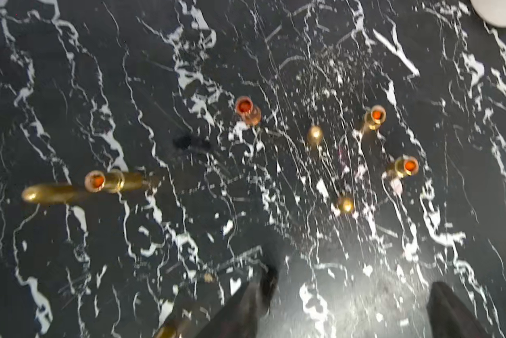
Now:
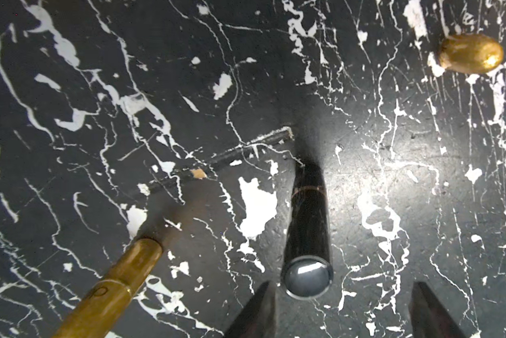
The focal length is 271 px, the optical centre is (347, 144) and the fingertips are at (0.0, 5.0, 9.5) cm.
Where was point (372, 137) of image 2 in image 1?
[305, 251]
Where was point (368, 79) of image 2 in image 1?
[301, 219]
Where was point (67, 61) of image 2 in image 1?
[156, 220]
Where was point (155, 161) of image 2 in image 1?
[185, 271]
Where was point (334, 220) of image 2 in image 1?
[285, 307]
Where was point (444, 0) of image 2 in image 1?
[335, 180]
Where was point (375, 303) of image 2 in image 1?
out of view
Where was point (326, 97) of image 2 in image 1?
[280, 230]
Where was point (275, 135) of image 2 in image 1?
[252, 252]
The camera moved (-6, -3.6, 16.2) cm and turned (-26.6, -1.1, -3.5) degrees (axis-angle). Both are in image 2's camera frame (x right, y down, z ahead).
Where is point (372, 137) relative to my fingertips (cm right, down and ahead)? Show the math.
Same point in image 1: (305, 251)
Lens distortion: small
Without the rotation = (305, 251) rotated by (26.6, 1.1, 3.5) degrees = (311, 118)
Parallax in x = 311 − 372 = -61 px
Pixels from centre = 311 − 347 = -36 px
Depth = (focal length × move right − pixels from centre × move ahead) / parallax = (271 × (-6) − (-36) × 16.2) / (-61) = (-1626 − (-583.2)) / (-61) = -1042.8 / (-61) = 17.1 cm
Right of the camera = (x − centre x) × depth / focal length = (372 − 347) × 17.1 / 271 = 1.6 cm
Down from the camera = (y − centre y) × depth / focal length = (137 − 144) × 17.1 / 271 = -0.4 cm
From the fingertips = (right, down, depth) − fingertips = (1.6, -0.4, 17.1) − (0.0, 5.0, 9.5) = (1.6, -5.4, 7.6) cm
If I closed now, would that point be between the fingertips? no
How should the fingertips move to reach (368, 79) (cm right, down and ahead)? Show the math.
Same point in image 1: (301, 219)
Lens distortion: small
Without the rotation = (301, 219) rotated by (26.6, 1.1, 3.5) degrees = (307, 88)
Parallax in x = 307 − 368 = -61 px
Pixels from centre = 307 − 347 = -40 px
Depth = (focal length × move right − pixels from centre × move ahead) / parallax = (271 × (-6) − (-40) × 16.2) / (-61) = (-1626 − (-648)) / (-61) = -978 / (-61) = 16.0 cm
Right of the camera ≈ 1.3 cm
Down from the camera ≈ -3.6 cm
From the fingertips = (right, down, depth) − fingertips = (1.3, -3.6, 16.0) − (0.0, 5.0, 9.5) = (1.3, -8.6, 6.5) cm
If I closed now, would that point be between the fingertips? no
